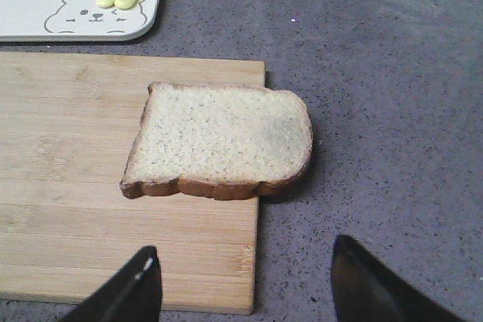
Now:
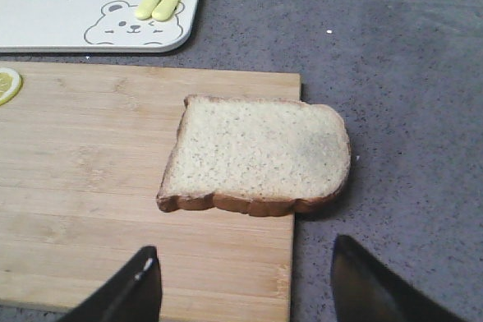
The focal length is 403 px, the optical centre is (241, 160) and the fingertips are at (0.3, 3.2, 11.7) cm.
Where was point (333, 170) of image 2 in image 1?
[296, 154]
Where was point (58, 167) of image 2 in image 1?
[19, 156]
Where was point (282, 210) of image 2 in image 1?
[246, 193]
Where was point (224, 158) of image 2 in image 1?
[189, 143]
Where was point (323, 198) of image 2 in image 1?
[286, 180]
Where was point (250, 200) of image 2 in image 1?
[214, 184]
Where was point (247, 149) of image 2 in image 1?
[212, 134]
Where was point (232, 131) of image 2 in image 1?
[197, 117]
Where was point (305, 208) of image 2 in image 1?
[268, 190]
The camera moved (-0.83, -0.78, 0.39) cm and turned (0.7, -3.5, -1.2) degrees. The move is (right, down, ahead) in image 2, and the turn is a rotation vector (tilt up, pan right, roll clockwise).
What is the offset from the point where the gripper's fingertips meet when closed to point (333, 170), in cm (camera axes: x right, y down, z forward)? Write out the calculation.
In image 1: (296, 154)
Lens distortion: small
With the camera's turn undone = (296, 154) rotated by (-0.7, 3.5, 1.2) degrees = (321, 160)
Parallax in x = 321 - 333 = -12 px
Pixels from centre = 321 - 241 = 80 px
Depth = (focal length * move right - pixels from centre * move ahead) / parallax = (403 * (-0.83) - 80 * 0.39) / (-12) = (-334.49 - 31.2) / (-12) = -365.69 / (-12) = 30.5 cm
Right of the camera = (x - centre x) * depth / focal length = (333 - 241) * 30.5 / 403 = 7.0 cm
Down from the camera = (y - centre y) * depth / focal length = (170 - 160) * 30.5 / 403 = 0.8 cm
From the fingertips = (right, down, depth) - fingertips = (7.0, 0.8, 30.5) - (0.3, 3.2, 11.7) = (6.7, -2.4, 18.8) cm
Between the fingers? no
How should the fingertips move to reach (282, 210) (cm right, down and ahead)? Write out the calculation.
In image 1: (246, 193)
Lens distortion: small
With the camera's turn undone = (246, 193) rotated by (-0.7, 3.5, 1.2) degrees = (270, 198)
Parallax in x = 270 - 282 = -12 px
Pixels from centre = 270 - 241 = 29 px
Depth = (focal length * move right - pixels from centre * move ahead) / parallax = (403 * (-0.83) - 29 * 0.39) / (-12) = (-334.49 - 11.31) / (-12) = -345.8 / (-12) = 28.8 cm
Right of the camera = (x - centre x) * depth / focal length = (282 - 241) * 28.8 / 403 = 2.9 cm
Down from the camera = (y - centre y) * depth / focal length = (210 - 160) * 28.8 / 403 = 3.6 cm
From the fingertips = (right, down, depth) - fingertips = (2.9, 3.6, 28.8) - (0.3, 3.2, 11.7) = (2.6, 0.4, 17.1) cm
Between the fingers? no
